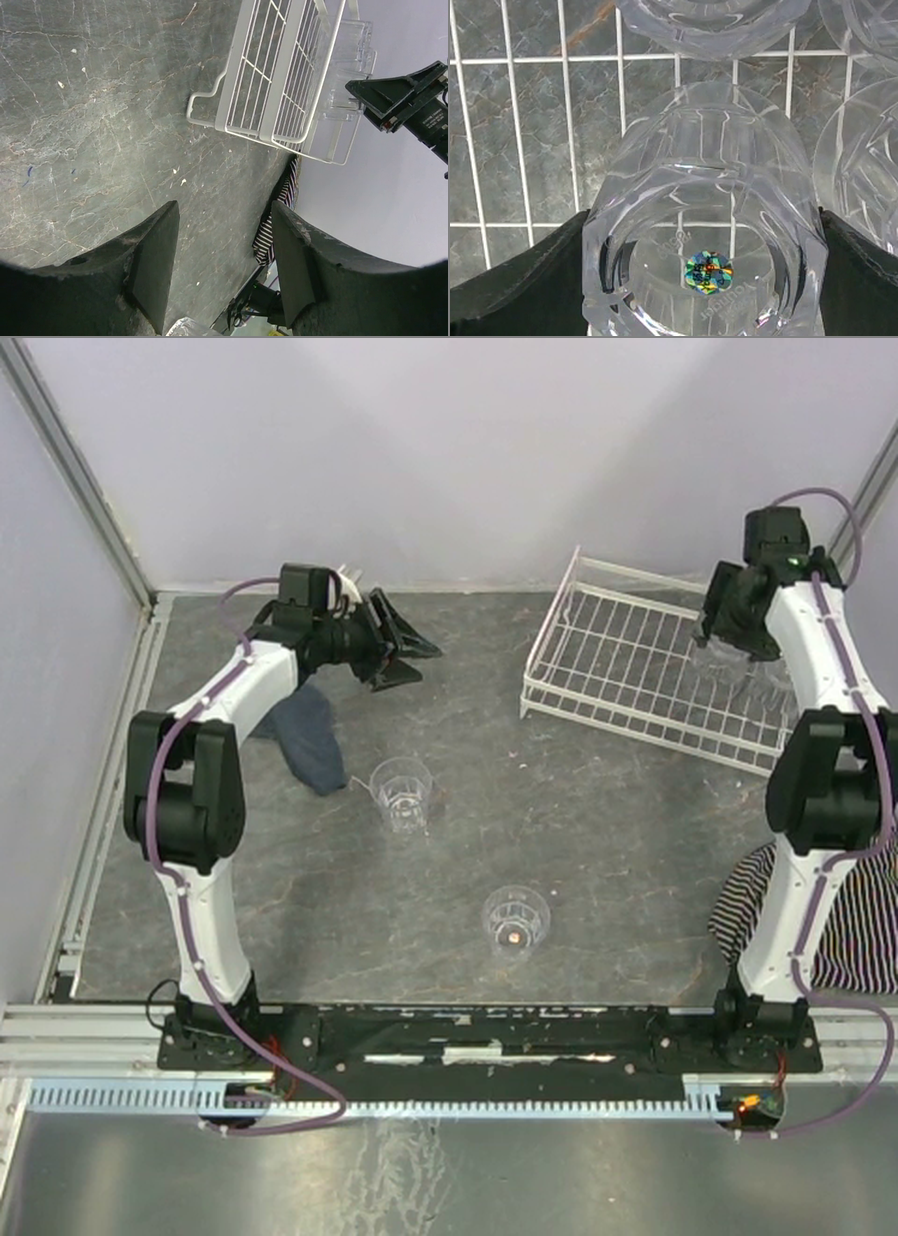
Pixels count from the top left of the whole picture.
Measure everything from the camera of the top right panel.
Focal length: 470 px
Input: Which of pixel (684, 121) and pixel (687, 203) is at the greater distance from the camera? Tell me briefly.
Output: Pixel (684, 121), it's more distant.
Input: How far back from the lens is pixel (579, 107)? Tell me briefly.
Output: Approximately 277mm.
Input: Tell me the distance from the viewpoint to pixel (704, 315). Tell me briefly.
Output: 130mm, roughly.
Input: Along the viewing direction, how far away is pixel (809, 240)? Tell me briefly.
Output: It's about 118mm away.
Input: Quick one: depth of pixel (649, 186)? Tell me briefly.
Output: Its depth is about 119mm.
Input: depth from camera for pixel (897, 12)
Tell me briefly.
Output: Roughly 130mm from the viewpoint.
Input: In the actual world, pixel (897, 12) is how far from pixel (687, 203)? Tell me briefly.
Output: They're about 82mm apart.
